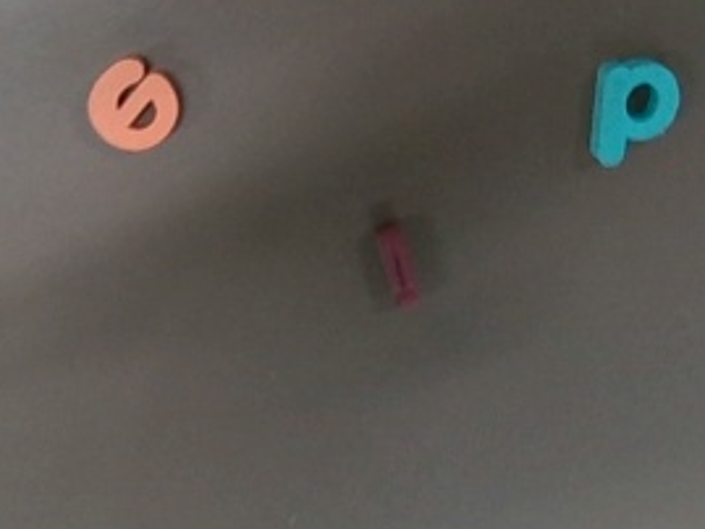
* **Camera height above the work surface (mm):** 294
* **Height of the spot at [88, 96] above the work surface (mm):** 0
